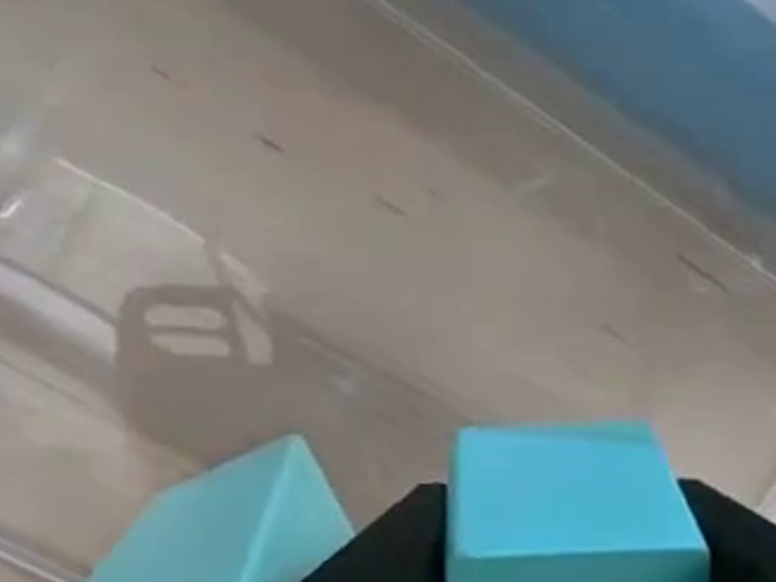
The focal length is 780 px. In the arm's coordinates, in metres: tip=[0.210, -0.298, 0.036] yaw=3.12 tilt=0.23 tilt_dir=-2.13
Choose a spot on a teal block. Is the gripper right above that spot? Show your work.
Teal block: pixel (576, 559)
Spot straight below the gripper: (567, 514)
Error right in the picture ≈ -0.004 m
Error up in the picture ≈ 0.003 m
Picture right, in the arm's axes = (cos(yaw), sin(yaw)) = (cos(3.12), sin(3.12)) = (-1.000, 0.022)
Picture up, in the arm's axes = (-sin(yaw), cos(yaw)) = (-0.022, -1.000)
Move = error right · picture right + error up · picture up = -0.004 · (-1.000, 0.022) + 0.003 · (-0.022, -1.000) = (0.004, -0.003) m
New position = tip + move = (0.210, -0.298) + (0.004, -0.003) = (0.214, -0.301) m
Distance to move = √(0.004² + (-0.003)²) = 0.005 m
Lined up (within 0.02 m)? 0.005 < 0.02, so yes
